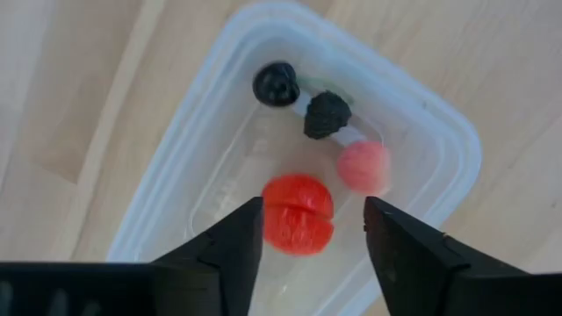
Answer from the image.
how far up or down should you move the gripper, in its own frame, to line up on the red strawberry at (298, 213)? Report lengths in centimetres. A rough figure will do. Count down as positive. 2
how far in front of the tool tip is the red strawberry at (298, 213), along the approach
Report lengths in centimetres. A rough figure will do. 3
